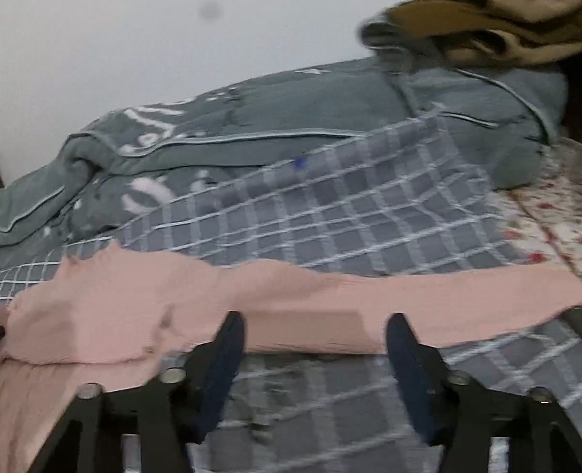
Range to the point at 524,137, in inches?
13.0 inches.
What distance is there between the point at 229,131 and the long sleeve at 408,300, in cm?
About 36.9 centimeters, straight-line.
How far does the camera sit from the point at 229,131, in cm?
Close to 45.2 centimeters.
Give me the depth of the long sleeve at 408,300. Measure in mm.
Roughly 234 millimeters.
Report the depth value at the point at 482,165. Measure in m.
Looks like 0.349 meters.
